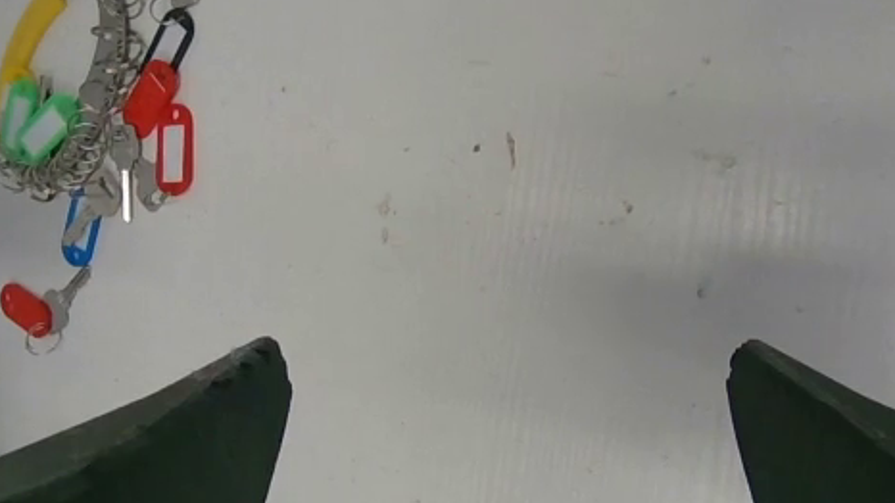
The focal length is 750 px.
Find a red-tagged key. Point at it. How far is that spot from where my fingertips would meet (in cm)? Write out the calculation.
Where the fingertips would meet: at (508, 354), depth ≈ 14.9 cm
Red-tagged key: at (173, 166), depth ≈ 39.1 cm
Ahead = object depth - fingertip depth = 39.1 - 14.9 = 24.2 cm
Right of the fingertips ≈ -17.8 cm
Down from the fingertips ≈ -7.0 cm
Distance = √(ahead² + right² + down²) = √(24.2² + (-17.8)² + (-7.0)²) = 30.8 cm
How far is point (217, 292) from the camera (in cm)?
38.6
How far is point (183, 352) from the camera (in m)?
0.40
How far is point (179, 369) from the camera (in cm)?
39.9
